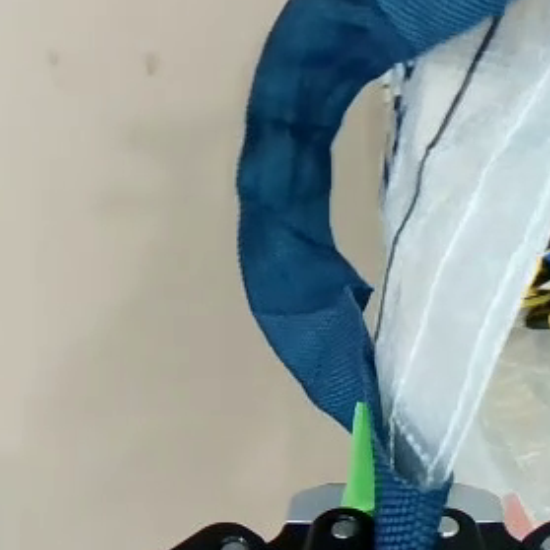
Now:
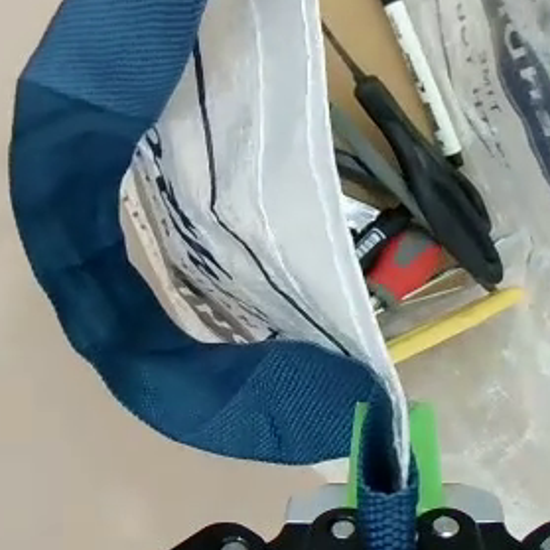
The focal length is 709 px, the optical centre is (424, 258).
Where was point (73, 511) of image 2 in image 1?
[252, 388]
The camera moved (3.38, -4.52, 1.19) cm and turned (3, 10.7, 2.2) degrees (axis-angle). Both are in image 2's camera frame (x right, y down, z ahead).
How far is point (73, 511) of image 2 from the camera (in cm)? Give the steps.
In image 1: (252, 388)
Lens distortion: too large to triangulate
Depth ~ 36.1 cm
